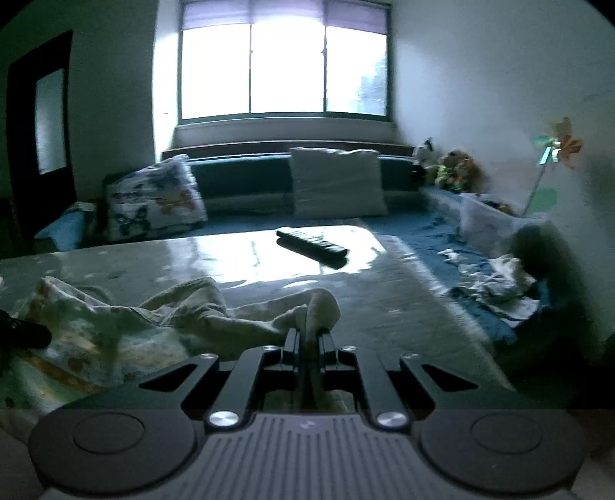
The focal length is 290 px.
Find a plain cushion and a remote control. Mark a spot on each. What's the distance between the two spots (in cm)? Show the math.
Plain cushion: at (334, 183), depth ≈ 176.1 cm
Remote control: at (314, 245), depth ≈ 51.3 cm
Difference across the image ≈ 51.5 cm
Depth difference = 176.1 − 51.3 = 124.8 cm
Total distance = √(difference across the image² + depth difference²) = √(51.5² + 124.8²) = 135.0 cm
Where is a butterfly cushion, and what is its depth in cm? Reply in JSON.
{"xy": [157, 200], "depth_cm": 148.2}
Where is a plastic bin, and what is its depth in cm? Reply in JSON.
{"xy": [490, 230], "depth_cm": 114.9}
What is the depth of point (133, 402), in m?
0.055
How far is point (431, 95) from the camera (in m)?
1.778
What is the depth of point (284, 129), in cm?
233.7
